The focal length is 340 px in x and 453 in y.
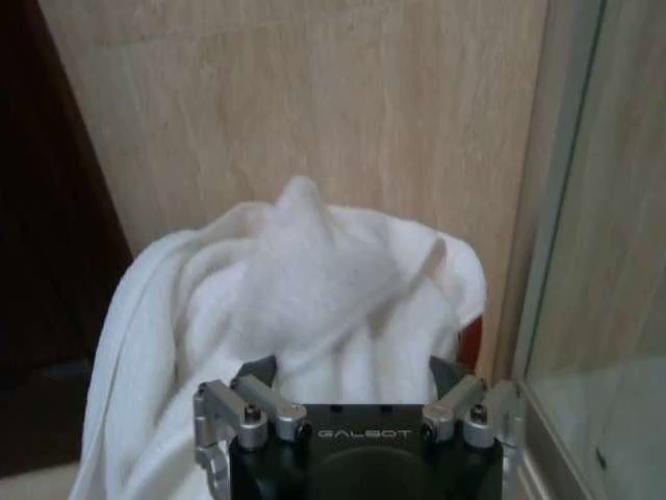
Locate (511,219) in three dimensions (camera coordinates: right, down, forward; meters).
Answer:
(0.232, -0.034, 0.445)

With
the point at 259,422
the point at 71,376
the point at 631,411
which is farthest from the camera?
the point at 71,376

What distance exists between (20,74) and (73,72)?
0.04m

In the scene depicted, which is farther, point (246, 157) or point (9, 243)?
point (9, 243)

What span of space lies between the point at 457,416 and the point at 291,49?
1.033 feet

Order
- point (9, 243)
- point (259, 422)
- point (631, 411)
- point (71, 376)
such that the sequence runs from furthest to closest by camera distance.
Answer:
1. point (71, 376)
2. point (9, 243)
3. point (631, 411)
4. point (259, 422)

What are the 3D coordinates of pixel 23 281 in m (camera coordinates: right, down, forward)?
(-0.505, 0.035, 0.536)

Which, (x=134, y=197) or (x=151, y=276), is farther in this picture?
(x=134, y=197)

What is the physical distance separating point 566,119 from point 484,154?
3.38 inches

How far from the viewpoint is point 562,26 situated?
34.3cm

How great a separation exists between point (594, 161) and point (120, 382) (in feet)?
1.55

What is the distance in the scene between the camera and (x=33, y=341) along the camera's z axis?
1.912ft

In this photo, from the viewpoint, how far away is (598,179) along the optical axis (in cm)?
35.1

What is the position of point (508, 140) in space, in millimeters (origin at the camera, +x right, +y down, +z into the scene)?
(208, -103, 407)

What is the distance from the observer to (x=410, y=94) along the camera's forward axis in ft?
1.24

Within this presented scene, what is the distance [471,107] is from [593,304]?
218 mm

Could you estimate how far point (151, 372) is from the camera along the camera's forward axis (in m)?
0.25

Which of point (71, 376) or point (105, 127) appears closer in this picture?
point (105, 127)

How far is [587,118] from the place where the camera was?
0.35 metres

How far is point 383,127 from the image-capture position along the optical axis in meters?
0.39

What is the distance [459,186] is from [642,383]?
239 millimetres

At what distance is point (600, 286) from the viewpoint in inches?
14.44

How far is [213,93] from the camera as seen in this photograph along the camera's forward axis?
14.19 inches
